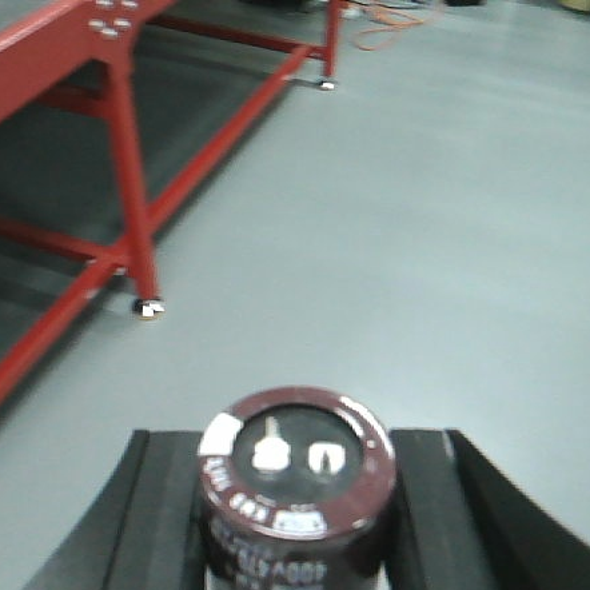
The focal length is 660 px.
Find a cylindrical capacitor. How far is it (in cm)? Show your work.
Location: (297, 461)
Edges: (204, 513), (386, 513)
Size in pixels = 386 - 204 = 182 px
Real size ≈ 2.9 cm
Depth = focal length × real size / size in pixels = 660 × 2.9 / 182 = 10.5 cm
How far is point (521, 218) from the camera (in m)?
1.981
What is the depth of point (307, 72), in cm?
268.4
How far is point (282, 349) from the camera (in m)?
1.579
